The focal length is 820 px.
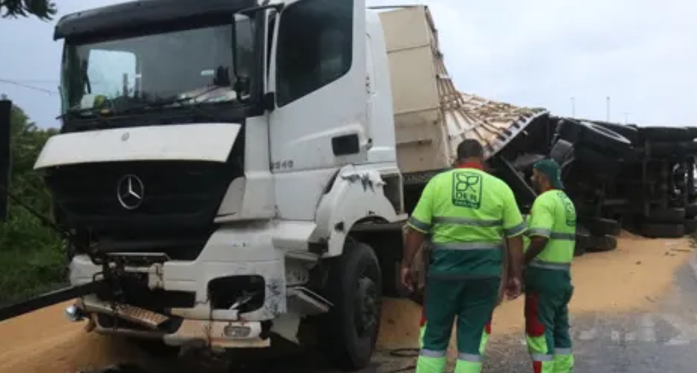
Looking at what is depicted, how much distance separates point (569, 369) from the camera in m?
5.67

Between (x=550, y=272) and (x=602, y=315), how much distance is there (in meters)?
3.11

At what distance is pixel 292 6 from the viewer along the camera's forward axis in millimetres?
6014

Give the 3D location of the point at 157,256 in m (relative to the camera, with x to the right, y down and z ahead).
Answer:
(-1.28, 0.47, 5.68)

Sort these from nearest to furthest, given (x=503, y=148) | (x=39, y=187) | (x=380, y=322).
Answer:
(x=380, y=322), (x=503, y=148), (x=39, y=187)

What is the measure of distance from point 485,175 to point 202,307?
206 centimetres

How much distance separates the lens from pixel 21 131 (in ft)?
52.2

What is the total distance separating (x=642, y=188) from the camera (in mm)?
14889

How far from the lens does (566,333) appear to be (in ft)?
18.8

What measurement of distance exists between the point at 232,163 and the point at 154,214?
0.62m

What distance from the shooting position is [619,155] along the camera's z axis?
1283 centimetres

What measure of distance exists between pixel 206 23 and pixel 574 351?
13.5 ft

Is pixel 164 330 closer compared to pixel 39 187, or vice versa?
pixel 164 330

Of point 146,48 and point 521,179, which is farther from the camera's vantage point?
point 521,179

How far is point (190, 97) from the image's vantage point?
5.77 meters

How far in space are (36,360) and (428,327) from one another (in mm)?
3537

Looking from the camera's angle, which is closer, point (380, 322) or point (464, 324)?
point (464, 324)

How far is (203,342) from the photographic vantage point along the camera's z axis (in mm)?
5446

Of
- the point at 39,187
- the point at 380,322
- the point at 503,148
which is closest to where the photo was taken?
the point at 380,322

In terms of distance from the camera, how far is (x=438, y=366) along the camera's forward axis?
5149 millimetres

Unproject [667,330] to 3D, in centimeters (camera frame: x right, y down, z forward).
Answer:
(302, 136, 759)

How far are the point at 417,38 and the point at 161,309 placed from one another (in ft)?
14.2

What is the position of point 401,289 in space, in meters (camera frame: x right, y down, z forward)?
(0.50, 0.97, 7.72)
